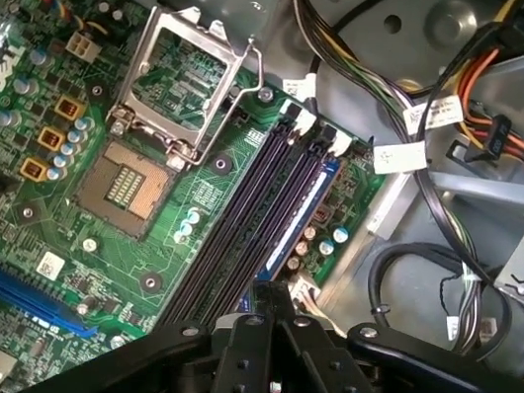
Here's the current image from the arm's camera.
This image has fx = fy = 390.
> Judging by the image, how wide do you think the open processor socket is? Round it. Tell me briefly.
Maybe 0.04 metres.
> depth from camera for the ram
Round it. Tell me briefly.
Roughly 0.18 metres.
